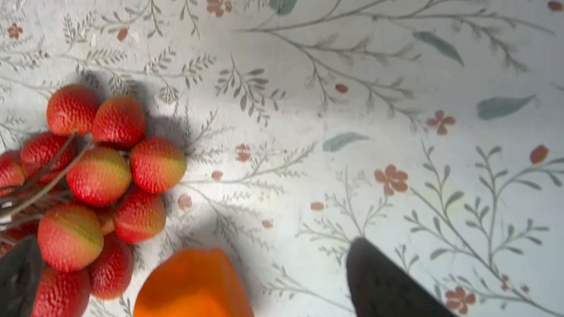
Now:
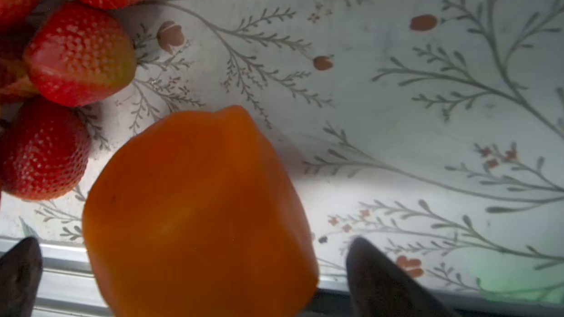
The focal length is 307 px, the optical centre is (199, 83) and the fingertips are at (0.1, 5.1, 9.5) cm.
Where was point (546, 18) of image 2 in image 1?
[378, 209]
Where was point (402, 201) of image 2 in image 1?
out of view
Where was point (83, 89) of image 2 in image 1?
[140, 235]
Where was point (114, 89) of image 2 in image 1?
[154, 235]
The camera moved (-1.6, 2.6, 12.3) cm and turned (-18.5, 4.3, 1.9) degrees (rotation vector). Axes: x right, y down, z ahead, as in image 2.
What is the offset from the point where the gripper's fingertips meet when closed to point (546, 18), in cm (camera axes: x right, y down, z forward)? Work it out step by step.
Same point in image 1: (378, 209)
Lens distortion: small
Corrected for the turn = (378, 209) rotated by (18.5, -4.3, -1.9) degrees = (339, 96)
Parallax in x = 339 - 546 = -207 px
Pixels from centre = 339 - 199 = 140 px
Depth = (focal length * move right - pixels from centre * move ahead) / parallax = (307 * (-1.6) - 140 * 12.3) / (-207) = (-491.2 - 1722) / (-207) = -2213.2 / (-207) = 10.7 cm
Right of the camera ~ 12.2 cm
Down from the camera ~ -2.1 cm
Offset = (right, down, depth) - fingertips = (12.2, -2.1, 10.7) - (0.1, 5.1, 9.5) = (12.1, -7.2, 1.2) cm
Between the fingers? no
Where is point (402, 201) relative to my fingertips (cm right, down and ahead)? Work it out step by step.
Same point in image 1: out of view, so can't triangulate
Depth by eye ~ 13.2 cm
Right of the camera ~ 8.8 cm
Down from the camera ~ 4.7 cm
Offset = (right, down, depth) - fingertips = (8.8, 4.7, 13.2) - (0.1, 5.1, 9.5) = (8.7, -0.4, 3.7) cm
Between the fingers? no
